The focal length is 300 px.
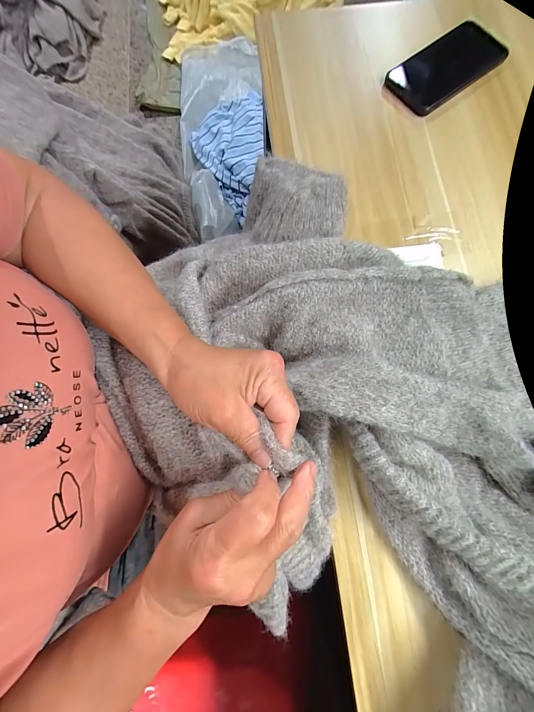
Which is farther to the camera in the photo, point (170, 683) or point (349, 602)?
point (170, 683)

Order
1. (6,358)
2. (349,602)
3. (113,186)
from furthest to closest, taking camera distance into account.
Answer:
(113,186)
(349,602)
(6,358)

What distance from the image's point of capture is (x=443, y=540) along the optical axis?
232mm

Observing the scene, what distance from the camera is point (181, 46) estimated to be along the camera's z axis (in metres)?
1.277

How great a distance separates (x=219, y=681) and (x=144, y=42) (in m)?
2.088

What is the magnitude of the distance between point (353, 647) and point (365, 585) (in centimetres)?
5.1

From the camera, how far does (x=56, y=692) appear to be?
7.25 inches

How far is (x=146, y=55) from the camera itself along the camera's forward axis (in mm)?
1262

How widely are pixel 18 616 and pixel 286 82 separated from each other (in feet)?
1.662

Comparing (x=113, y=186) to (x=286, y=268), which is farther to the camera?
(x=113, y=186)

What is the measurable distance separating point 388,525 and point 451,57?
1.895ft

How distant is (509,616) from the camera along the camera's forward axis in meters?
0.229

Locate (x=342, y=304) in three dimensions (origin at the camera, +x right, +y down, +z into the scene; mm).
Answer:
(73, -49, 284)

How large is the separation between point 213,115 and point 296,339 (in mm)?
1206

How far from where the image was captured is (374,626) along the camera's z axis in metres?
0.267

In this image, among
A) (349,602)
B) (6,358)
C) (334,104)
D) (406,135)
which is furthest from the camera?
(334,104)

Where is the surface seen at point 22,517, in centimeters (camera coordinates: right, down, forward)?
(-13.8, 9.1, 16.7)

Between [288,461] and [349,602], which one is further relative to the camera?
[349,602]

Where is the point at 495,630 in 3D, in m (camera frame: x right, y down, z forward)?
(0.173, 0.208, 0.225)

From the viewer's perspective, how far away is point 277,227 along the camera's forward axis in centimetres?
30.8

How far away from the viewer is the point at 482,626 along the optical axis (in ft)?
0.765

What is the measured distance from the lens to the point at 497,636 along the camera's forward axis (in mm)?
225

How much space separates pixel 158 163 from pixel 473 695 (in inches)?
44.94
